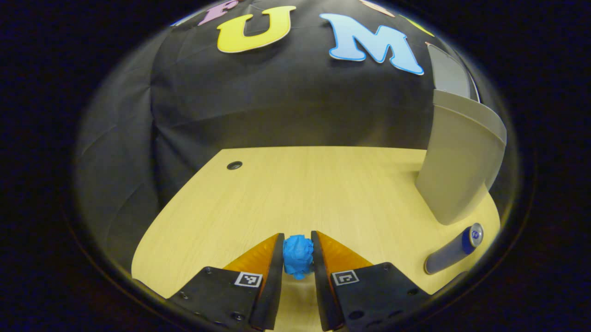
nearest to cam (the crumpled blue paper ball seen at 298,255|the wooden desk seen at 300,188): The crumpled blue paper ball
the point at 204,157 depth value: 63.0 centimeters
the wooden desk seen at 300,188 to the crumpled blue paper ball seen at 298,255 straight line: 30.7 centimeters
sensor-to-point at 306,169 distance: 48.7 centimeters
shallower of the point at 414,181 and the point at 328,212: The point at 328,212
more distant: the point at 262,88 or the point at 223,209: The point at 262,88
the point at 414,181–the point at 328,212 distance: 34.4 centimeters
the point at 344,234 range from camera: 27.2 centimeters
